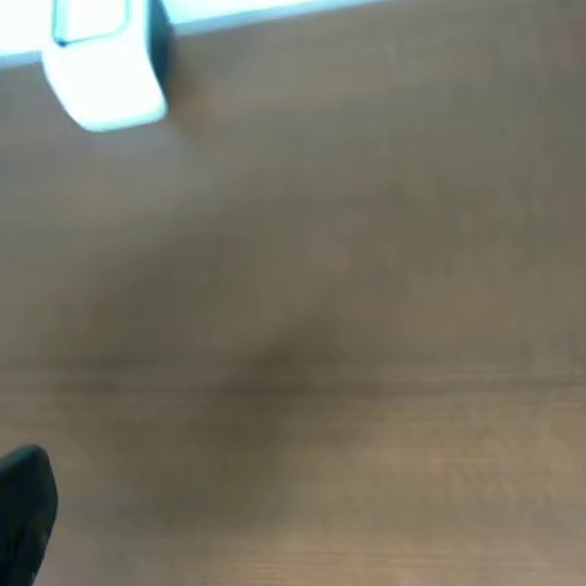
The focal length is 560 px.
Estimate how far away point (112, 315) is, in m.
0.386
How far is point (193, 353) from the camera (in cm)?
35.5
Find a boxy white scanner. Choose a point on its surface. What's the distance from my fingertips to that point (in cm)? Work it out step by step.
Where the fingertips would meet: at (328, 479), depth ~ 9.5 cm
Boxy white scanner: at (107, 47), depth ~ 45.9 cm
Ahead = object depth - fingertip depth = 45.9 - 9.5 = 36.4 cm
Right of the fingertips ~ -18.4 cm
Down from the fingertips ~ -22.3 cm
Total distance = sqrt(ahead**2 + right**2 + down**2) = sqrt(36.4**2 + (-18.4)**2 + (-22.3)**2) = 46.5 cm
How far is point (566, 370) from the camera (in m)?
0.301
